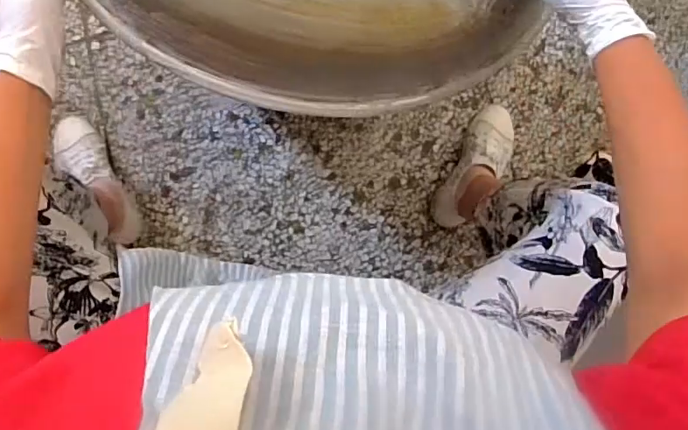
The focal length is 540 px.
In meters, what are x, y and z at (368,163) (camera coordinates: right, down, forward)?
(0.041, -0.086, 0.911)

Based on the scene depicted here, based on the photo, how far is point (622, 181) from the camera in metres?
0.341

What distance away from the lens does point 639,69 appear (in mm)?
319

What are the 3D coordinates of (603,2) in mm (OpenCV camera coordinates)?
(188, -134, 326)

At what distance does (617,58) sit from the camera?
0.331 metres

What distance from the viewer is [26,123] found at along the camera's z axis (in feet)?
1.051

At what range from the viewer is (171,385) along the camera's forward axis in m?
0.219

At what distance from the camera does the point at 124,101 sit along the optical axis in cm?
83.8

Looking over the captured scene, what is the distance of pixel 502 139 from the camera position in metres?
0.914

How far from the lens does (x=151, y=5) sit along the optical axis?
335mm

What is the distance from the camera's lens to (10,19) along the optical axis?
0.993 feet
